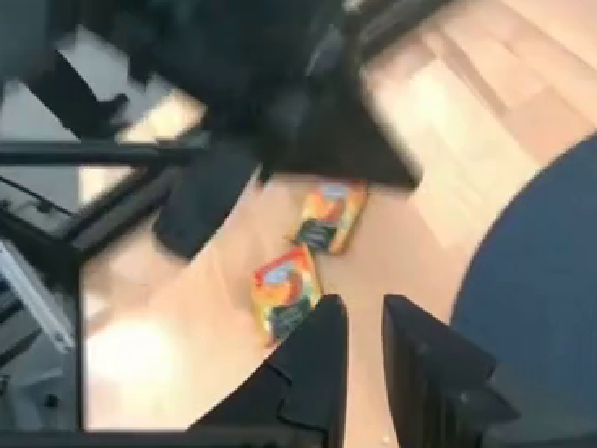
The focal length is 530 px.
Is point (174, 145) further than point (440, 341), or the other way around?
point (174, 145)

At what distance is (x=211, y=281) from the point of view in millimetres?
512

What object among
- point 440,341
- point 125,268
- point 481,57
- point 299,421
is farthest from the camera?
point 125,268

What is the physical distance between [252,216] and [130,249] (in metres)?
0.170

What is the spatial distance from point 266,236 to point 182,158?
0.481ft

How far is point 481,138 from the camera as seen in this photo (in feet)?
1.409

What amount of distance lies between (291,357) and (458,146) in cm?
39.5

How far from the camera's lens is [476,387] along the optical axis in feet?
0.217

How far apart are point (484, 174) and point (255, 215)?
22.3 cm

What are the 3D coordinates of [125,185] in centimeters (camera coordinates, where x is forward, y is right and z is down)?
(63.6, -20.6, -4.5)

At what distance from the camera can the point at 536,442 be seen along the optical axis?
48 millimetres

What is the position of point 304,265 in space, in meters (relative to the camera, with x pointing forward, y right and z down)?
(0.455, 0.005, 0.036)

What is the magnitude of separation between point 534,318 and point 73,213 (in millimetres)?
547

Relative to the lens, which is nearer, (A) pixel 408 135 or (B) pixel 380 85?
(A) pixel 408 135

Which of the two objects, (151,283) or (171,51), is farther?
(151,283)

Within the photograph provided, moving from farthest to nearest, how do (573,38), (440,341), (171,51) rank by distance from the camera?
(573,38) > (171,51) > (440,341)

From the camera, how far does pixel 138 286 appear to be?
566 millimetres

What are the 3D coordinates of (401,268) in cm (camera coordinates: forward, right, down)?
(40.8, 8.1, 3.5)

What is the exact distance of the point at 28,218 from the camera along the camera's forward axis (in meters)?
0.604

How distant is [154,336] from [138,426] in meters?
0.084

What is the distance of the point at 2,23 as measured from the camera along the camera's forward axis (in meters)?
0.154

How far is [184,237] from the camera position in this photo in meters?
0.206

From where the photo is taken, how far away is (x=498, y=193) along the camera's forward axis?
0.395 m
